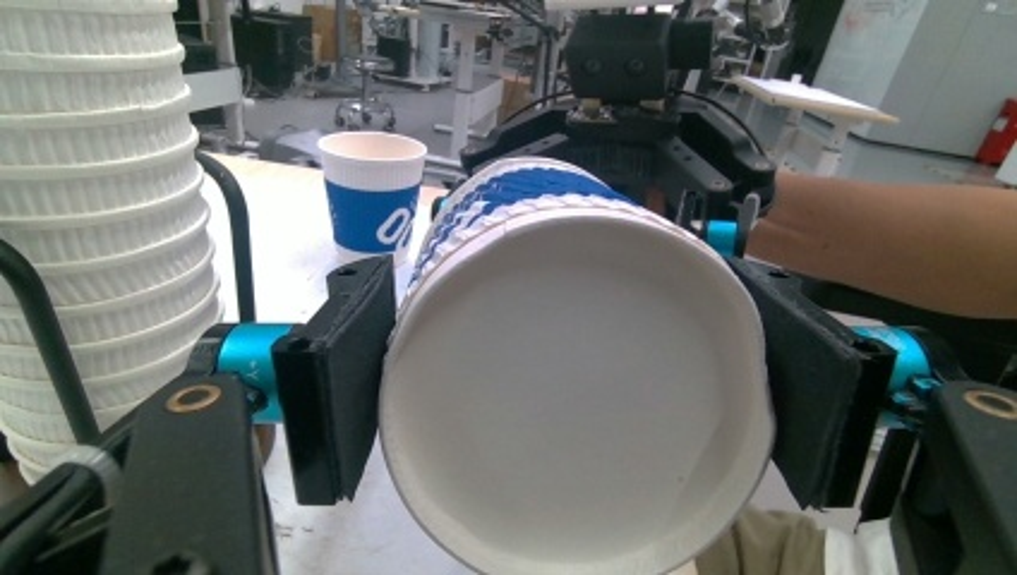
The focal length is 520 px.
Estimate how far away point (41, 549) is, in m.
0.054
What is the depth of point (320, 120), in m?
3.200
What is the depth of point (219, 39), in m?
2.419
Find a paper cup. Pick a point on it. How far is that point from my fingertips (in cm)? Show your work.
Where the fingertips would meet: at (556, 315), depth ≈ 11.2 cm
Paper cup: at (576, 418), depth ≈ 8.3 cm
Ahead = object depth − fingertip depth = 8.3 − 11.2 = -2.9 cm
Right of the fingertips ≈ 0.0 cm
Down from the fingertips ≈ 1.5 cm
Distance = √(ahead² + right² + down²) = √((-2.9)² + 0.0² + 1.5²) = 3.3 cm
